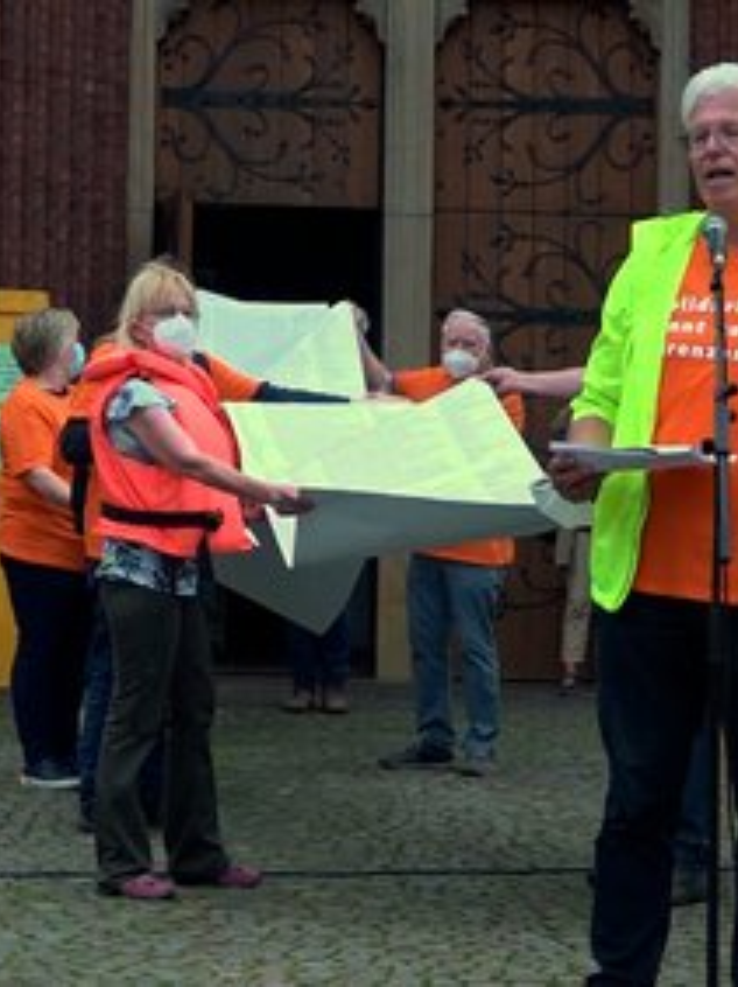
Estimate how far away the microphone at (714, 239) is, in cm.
468.4
